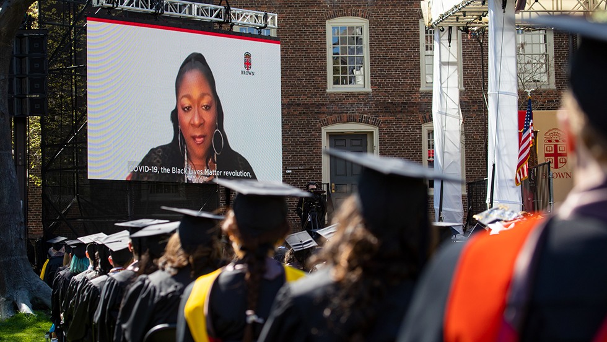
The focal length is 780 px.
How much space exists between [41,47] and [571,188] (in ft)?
44.4

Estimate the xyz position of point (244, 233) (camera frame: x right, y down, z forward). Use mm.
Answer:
(-283, 301, 3742)

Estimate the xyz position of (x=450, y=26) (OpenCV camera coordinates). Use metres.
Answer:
(3.45, -3.39, 18.34)

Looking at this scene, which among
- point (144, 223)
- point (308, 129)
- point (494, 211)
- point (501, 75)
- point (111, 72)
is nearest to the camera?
point (144, 223)

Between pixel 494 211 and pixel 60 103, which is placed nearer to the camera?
pixel 494 211

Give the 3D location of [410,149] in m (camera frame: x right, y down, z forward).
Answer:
(3.39, -0.69, 24.66)

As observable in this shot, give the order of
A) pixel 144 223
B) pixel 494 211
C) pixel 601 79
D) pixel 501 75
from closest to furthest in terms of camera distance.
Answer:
pixel 601 79 < pixel 144 223 < pixel 494 211 < pixel 501 75

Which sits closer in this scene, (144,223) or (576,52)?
(576,52)

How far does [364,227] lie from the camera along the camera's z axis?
92.2 inches

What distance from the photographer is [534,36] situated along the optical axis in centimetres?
2517

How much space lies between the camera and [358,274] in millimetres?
2293

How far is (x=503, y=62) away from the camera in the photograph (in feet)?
43.2

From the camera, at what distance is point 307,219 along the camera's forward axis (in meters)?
21.2

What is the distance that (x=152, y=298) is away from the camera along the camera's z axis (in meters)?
4.76

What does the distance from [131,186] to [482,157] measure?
11378 millimetres

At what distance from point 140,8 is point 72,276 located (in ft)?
34.1

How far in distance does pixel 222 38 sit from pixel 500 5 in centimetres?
907

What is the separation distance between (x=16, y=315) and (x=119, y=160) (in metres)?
4.86

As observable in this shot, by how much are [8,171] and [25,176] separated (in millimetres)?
2638

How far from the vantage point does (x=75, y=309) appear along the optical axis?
8.07 m

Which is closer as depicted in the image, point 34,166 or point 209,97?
point 209,97

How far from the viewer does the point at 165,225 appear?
19.7 ft

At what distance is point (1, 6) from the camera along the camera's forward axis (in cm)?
1575
